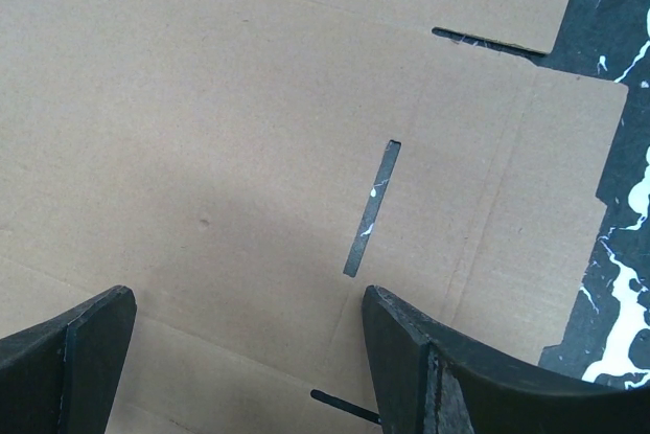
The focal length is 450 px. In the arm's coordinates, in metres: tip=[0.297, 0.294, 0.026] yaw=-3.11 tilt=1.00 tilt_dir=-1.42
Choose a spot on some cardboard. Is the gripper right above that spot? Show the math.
Cardboard: pixel (136, 144)
Where the gripper would land: (251, 296)
Gap right in the image ~ -0.044 m
Gap up in the image ~ 0.058 m
Image right, in the arm's axes = (cos(yaw), sin(yaw)) = (cos(-3.11), sin(-3.11)) = (-1.000, -0.032)
Image up, in the arm's axes = (-sin(yaw), cos(yaw)) = (0.032, -1.000)
Move = gap right * image right + gap up * image up = -0.044 * (-1.000, -0.032) + 0.058 * (0.032, -1.000) = (0.046, -0.057) m
Target = tip + move = (0.297, 0.294) + (0.046, -0.057) = (0.343, 0.237) m
Distance to move = sqrt(0.046**2 + (-0.057)**2) = 0.073 m
Lined up (within 0.02 m)? 0.073 >= 0.02, so no
